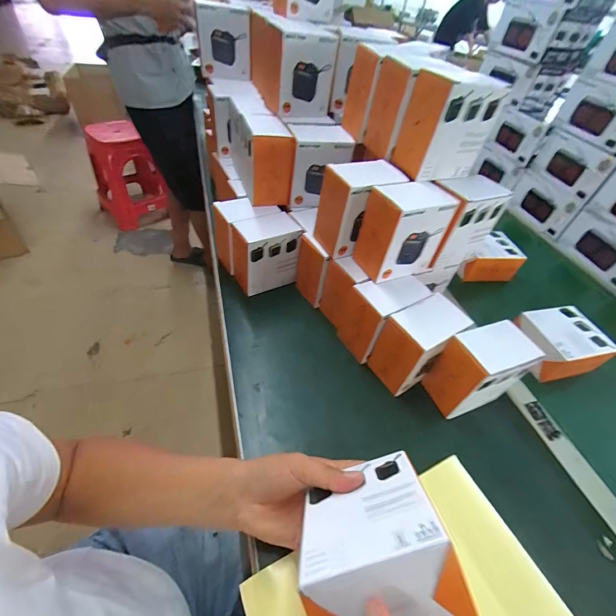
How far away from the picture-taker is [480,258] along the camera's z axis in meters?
0.617

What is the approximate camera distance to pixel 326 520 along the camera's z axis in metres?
0.243

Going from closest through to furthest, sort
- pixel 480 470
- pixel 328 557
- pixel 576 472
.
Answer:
pixel 328 557 < pixel 576 472 < pixel 480 470

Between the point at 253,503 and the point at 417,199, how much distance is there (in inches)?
16.96

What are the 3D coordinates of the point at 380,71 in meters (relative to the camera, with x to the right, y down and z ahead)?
(0.097, -0.317, 0.420)

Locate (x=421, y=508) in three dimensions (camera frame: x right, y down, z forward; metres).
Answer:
(0.079, 0.139, 0.219)

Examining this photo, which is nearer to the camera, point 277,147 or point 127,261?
point 277,147

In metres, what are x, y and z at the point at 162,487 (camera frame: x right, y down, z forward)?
(-0.142, 0.176, 0.307)

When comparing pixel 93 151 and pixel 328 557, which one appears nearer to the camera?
pixel 328 557

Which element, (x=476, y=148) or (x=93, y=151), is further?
(x=93, y=151)

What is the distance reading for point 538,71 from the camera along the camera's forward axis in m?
0.764

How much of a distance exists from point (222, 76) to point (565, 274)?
2.866 ft

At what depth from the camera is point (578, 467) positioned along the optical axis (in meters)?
0.409

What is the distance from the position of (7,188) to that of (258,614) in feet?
6.090

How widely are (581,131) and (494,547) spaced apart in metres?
0.868

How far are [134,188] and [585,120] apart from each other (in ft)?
6.030

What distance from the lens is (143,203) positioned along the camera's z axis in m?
1.528

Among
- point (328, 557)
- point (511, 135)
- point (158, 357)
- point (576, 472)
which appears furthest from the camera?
point (158, 357)

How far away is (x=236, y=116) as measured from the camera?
0.511 metres

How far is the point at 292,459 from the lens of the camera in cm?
28.8

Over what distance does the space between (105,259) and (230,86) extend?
49.52 inches

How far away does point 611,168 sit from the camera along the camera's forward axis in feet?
2.150

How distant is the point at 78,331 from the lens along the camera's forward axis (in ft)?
4.362
